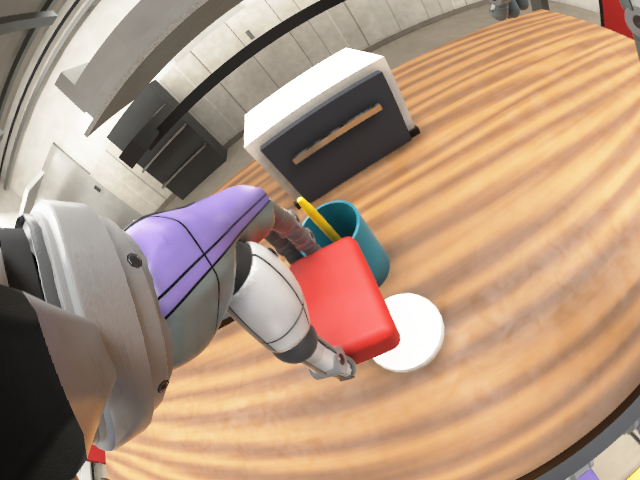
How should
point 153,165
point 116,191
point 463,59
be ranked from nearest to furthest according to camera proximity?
1. point 463,59
2. point 153,165
3. point 116,191

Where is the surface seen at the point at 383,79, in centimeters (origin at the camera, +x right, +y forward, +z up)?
(9.5, 32.8, 24.0)

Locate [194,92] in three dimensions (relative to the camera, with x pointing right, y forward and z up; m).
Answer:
(-1.003, 1.673, 1.178)

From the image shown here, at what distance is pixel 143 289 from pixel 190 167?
391.9 centimetres

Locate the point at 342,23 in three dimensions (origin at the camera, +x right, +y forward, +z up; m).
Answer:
(0.315, 2.741, 3.034)

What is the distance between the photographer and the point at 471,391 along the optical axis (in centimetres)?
19.6

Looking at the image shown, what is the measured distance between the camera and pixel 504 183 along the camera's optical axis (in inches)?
11.27

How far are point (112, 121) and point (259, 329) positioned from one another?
458.3 centimetres

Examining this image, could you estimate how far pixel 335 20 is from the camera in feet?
8.836

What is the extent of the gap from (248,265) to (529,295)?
0.280m

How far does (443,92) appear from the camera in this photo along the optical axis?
1.477 ft

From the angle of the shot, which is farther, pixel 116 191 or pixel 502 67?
pixel 116 191

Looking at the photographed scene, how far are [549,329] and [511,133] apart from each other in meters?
0.304

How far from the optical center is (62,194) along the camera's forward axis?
10.284ft

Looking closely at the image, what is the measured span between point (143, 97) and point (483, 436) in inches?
152.13

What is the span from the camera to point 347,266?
0.182 m

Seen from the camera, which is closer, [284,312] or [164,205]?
[284,312]

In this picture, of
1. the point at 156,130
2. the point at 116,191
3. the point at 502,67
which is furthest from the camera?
the point at 116,191

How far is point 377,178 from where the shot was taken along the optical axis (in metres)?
0.419

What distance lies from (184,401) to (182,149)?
3.558 metres

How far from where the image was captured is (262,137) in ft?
1.219

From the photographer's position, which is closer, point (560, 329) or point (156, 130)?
point (560, 329)

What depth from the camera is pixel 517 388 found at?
6.70 inches
